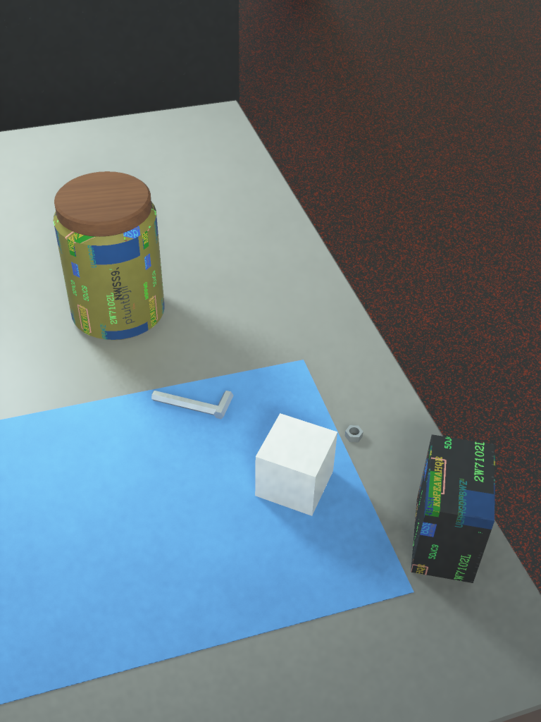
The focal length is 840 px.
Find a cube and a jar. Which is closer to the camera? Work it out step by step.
Cube: pixel (295, 464), depth ≈ 62.0 cm
Jar: pixel (110, 254), depth ≈ 70.9 cm
Depths: 62.0 < 70.9
Closer: cube
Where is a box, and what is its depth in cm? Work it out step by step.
Position in the image: (454, 508)
Opposite edges: (445, 577), (466, 440)
Span in pixels = √((466 − 445)² + (577 − 440)²) = 139 px
True span ≈ 10.0 cm
Depth = focal length × true span / span in pixels = 840 × 10.0 / 139 = 60.4 cm
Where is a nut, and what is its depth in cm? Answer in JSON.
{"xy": [353, 430], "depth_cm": 70.5}
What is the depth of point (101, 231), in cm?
69.6
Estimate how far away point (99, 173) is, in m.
0.745
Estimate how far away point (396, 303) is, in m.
1.838
